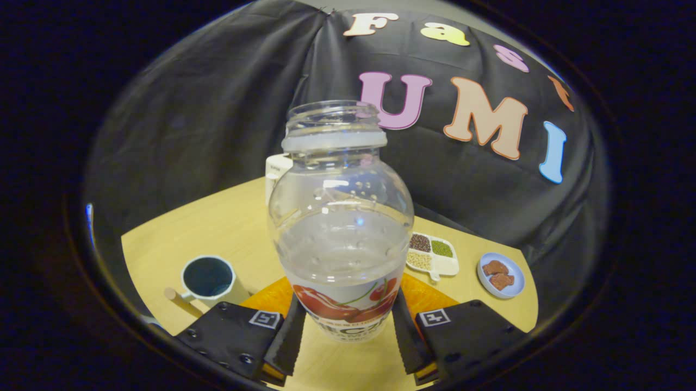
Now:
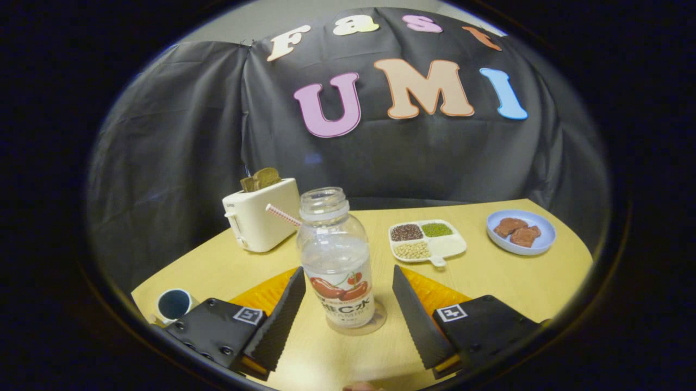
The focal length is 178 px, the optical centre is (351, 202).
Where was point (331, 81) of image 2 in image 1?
[403, 77]
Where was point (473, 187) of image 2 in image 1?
[484, 219]
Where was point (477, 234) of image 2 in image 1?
[469, 264]
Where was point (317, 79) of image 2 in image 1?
[389, 70]
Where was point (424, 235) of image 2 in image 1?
[431, 250]
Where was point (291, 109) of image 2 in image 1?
[351, 87]
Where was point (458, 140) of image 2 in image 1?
[491, 176]
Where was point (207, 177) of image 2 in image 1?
[244, 128]
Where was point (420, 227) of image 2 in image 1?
[430, 241]
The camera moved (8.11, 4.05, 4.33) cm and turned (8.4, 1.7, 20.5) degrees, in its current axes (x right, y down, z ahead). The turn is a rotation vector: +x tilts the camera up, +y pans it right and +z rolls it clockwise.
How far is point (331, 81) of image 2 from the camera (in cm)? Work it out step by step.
Match in image 1: (403, 77)
Lens distortion: too large to triangulate
Depth by eye ≈ 59.5 cm
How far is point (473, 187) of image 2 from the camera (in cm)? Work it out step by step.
Match in image 1: (484, 219)
Lens distortion: too large to triangulate
Depth by eye ≈ 55.8 cm
